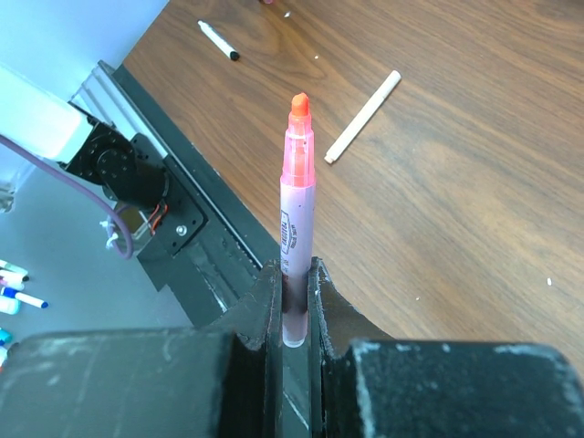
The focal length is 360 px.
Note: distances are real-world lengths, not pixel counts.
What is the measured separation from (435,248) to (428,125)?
130 mm

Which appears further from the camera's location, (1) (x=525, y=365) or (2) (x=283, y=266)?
(2) (x=283, y=266)

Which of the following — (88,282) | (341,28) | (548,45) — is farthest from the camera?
(88,282)

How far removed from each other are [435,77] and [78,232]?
0.547 meters

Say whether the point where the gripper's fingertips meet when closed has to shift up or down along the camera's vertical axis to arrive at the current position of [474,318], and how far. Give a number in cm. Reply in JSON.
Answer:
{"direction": "down", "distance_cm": 6.8}

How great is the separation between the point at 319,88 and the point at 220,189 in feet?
0.585

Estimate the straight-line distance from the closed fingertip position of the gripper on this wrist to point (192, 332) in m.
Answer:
0.115

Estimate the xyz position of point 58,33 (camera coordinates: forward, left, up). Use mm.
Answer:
(552, 374, 298)

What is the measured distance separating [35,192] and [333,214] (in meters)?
0.550

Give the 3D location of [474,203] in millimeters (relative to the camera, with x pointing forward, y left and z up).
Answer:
(342, -167, 20)

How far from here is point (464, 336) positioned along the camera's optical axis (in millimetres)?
325

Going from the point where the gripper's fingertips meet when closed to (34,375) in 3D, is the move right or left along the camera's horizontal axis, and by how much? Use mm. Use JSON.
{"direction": "left", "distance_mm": 22}

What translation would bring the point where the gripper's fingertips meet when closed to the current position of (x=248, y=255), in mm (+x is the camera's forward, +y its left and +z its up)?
(283, 59, -20)

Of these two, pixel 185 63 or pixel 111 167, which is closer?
pixel 111 167

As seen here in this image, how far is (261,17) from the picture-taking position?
49.6 centimetres

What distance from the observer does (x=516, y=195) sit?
0.329 meters

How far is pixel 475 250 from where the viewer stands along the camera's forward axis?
33.4 cm

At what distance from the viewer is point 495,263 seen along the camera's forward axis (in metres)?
0.325

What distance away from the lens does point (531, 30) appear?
35.0cm

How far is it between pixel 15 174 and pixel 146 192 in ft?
1.258

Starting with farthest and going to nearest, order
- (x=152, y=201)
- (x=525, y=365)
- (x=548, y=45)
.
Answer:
(x=152, y=201), (x=548, y=45), (x=525, y=365)

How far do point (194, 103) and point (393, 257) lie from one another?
0.356 metres

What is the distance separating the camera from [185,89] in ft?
1.734

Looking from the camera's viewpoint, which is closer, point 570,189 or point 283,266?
point 283,266

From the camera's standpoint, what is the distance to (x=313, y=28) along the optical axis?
0.456 m

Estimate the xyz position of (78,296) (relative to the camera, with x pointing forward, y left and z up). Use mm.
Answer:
(528, 327, -106)

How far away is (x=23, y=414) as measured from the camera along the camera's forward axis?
0.030 meters
